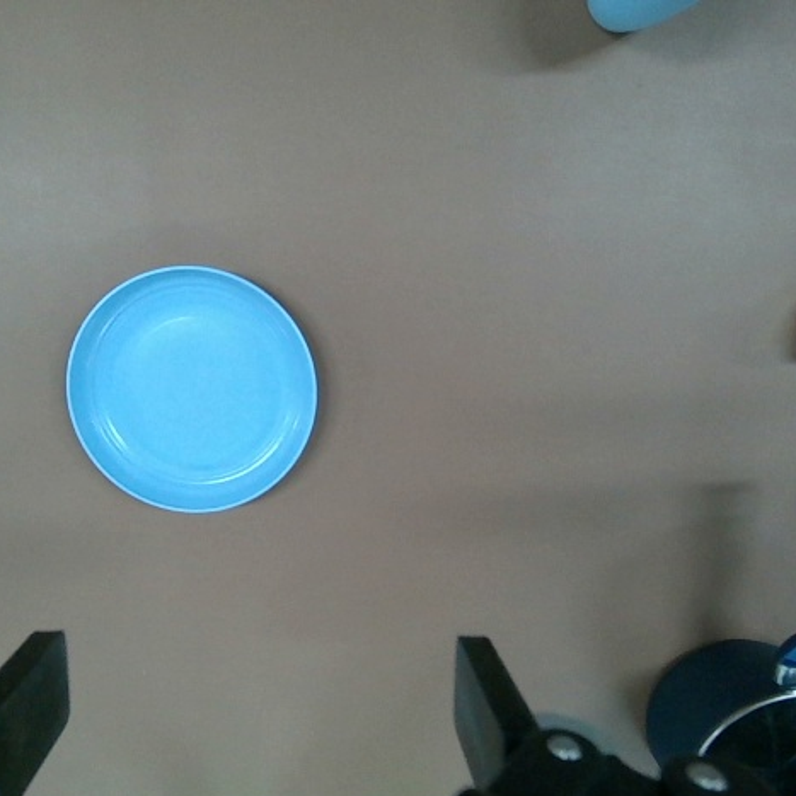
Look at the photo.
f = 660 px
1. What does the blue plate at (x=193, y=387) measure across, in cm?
20.2 cm, roughly.
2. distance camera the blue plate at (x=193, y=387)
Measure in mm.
The camera is 542 mm from the blue plate at (x=193, y=387).
